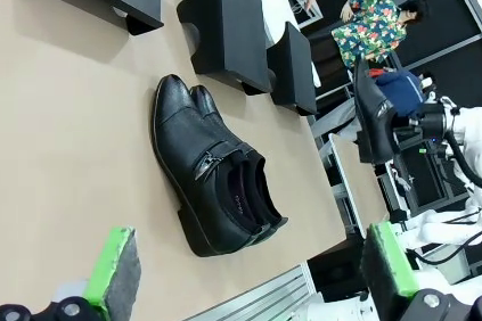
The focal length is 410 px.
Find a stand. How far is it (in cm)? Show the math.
Pixel: (292, 66)
Endpoints: (286, 23), (295, 109)
Apparent size = √((295 − 286)² + (109 − 23)²) = 86 px
Real size ≈ 25.6 cm
Distance from the camera = focal length × real size ÷ apparent size = 410 × 25.6 ÷ 86 = 122.0 cm
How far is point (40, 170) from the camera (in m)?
0.363
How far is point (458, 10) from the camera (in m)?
4.153
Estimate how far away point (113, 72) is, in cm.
52.9
